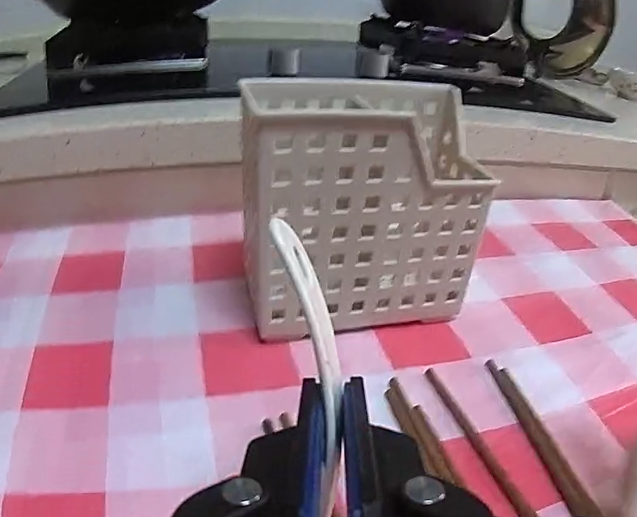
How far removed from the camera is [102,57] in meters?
0.547

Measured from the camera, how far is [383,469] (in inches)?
3.47

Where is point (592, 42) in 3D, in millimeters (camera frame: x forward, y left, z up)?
(757, -501, 404)

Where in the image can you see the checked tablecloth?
[13, 385]

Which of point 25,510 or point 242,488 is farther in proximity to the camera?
point 25,510

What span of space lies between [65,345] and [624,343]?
1.312 feet

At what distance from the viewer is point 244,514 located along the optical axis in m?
0.077

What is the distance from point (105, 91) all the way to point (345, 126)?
339 millimetres

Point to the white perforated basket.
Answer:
(359, 227)

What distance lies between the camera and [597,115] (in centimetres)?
57.2

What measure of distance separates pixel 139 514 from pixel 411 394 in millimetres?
164

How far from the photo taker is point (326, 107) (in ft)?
1.032

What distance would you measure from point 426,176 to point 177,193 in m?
0.251

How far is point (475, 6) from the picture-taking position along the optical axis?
625 mm

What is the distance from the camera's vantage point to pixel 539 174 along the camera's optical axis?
1.723 feet

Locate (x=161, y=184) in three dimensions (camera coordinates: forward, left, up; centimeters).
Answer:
(42.6, 13.9, 6.6)

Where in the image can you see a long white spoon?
(315, 322)

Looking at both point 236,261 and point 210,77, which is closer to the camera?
point 236,261

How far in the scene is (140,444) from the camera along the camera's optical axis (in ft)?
0.767

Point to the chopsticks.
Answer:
[470, 433]

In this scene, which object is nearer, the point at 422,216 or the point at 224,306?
the point at 422,216
